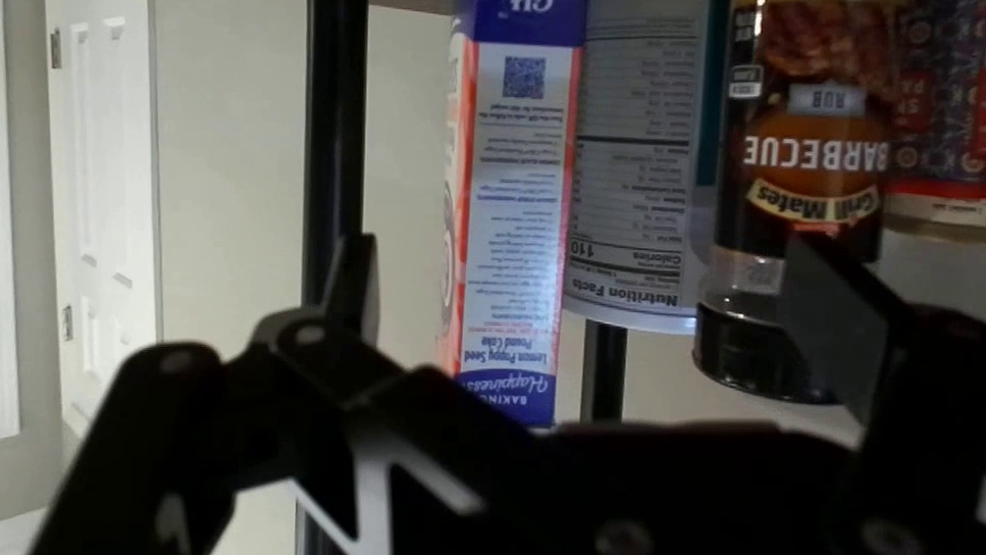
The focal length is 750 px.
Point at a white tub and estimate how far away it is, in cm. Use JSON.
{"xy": [641, 160], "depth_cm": 28.7}
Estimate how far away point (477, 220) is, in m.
0.263
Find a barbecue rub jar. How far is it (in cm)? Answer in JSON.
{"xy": [814, 118], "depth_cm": 21.7}
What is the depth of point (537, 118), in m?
0.257
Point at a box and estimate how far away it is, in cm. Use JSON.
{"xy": [516, 180], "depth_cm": 26.1}
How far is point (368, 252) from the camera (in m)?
0.146
